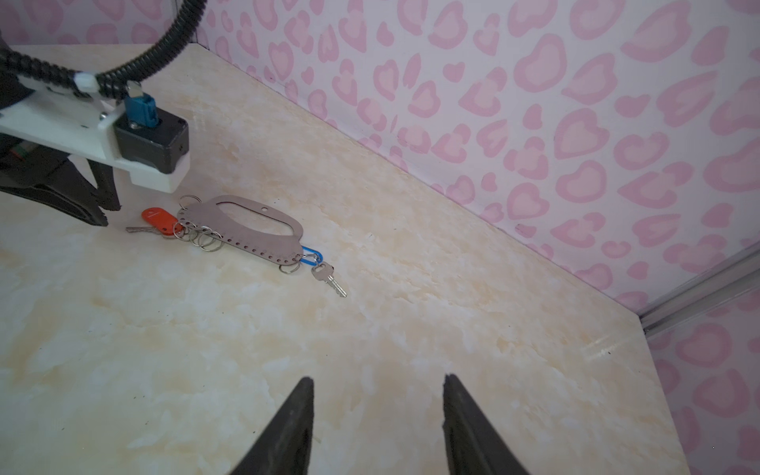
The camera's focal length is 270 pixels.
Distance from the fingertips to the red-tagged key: 333 millimetres.
